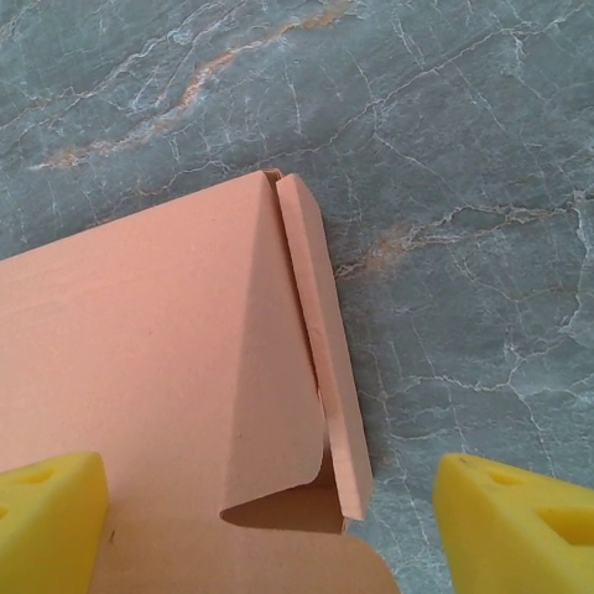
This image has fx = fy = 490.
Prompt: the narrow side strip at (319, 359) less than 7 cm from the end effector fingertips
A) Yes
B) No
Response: A

